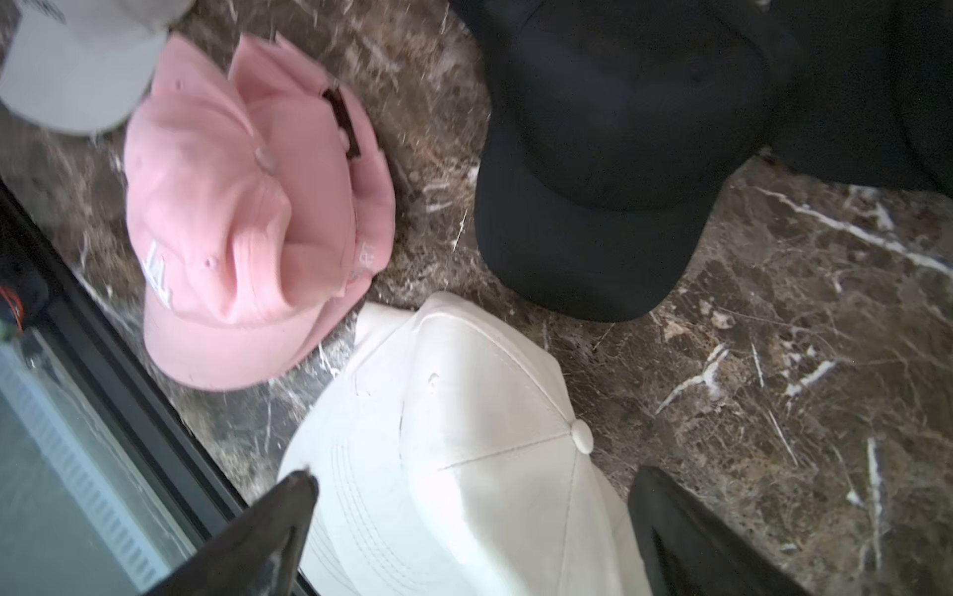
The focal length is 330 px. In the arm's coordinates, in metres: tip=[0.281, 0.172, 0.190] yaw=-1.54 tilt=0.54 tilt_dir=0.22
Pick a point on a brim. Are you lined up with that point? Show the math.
Brim: pixel (597, 263)
Spot straight below the gripper: (489, 431)
Gap right in the image ≈ 0.072 m
Gap up in the image ≈ 0.084 m
Image right, in the arm's axes = (cos(yaw), sin(yaw)) = (cos(-1.54), sin(-1.54)) = (0.031, -1.000)
Image up, in the arm's axes = (-sin(yaw), cos(yaw)) = (1.000, 0.031)
Move = gap right · image right + gap up · image up = 0.072 · (0.031, -1.000) + 0.084 · (1.000, 0.031) = (0.086, -0.069) m
New position = tip + move = (0.281, 0.172) + (0.086, -0.069) = (0.367, 0.103) m
Length of the move = √(0.086² + (-0.069)²) = 0.110 m
Lined up (within 0.02 m)? 0.110 ≥ 0.02, so no
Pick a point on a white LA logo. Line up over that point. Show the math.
White LA logo: pixel (154, 267)
Spot straight below the gripper: (489, 431)
Gap right in the image ≈ -0.206 m
Gap up in the image ≈ 0.072 m
Image right, in the arm's axes = (cos(yaw), sin(yaw)) = (cos(-1.54), sin(-1.54)) = (0.031, -1.000)
Image up, in the arm's axes = (-sin(yaw), cos(yaw)) = (1.000, 0.031)
Move = gap right · image right + gap up · image up = -0.206 · (0.031, -1.000) + 0.072 · (1.000, 0.031) = (0.066, 0.208) m
New position = tip + move = (0.281, 0.172) + (0.066, 0.208) = (0.347, 0.380) m
Length of the move = √(0.066² + 0.208²) = 0.218 m
Lined up before moving (within 0.02 m)? 0.218 ≥ 0.02, so no
